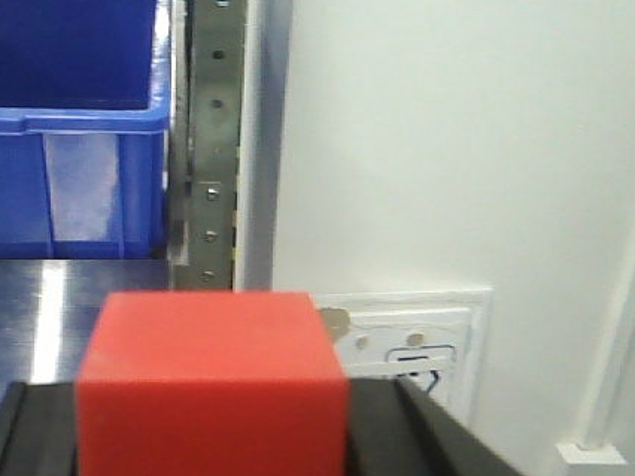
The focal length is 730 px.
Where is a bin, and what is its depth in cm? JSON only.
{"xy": [40, 164], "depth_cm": 60.4}
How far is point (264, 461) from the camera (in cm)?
8.7
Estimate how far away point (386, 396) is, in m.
0.106
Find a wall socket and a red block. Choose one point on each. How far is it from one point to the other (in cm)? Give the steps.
Wall socket: pixel (419, 336), depth ~ 90.2 cm
Red block: pixel (213, 393), depth ~ 8.2 cm
Gap in the image plane ~ 27.8 cm
Depth gap = 90.2 - 8.2 = 82.0 cm
Distance = sqrt(gap in the image plane**2 + depth gap**2) = sqrt(27.8**2 + 82.0**2) = 86.6 cm
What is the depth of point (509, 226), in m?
0.858
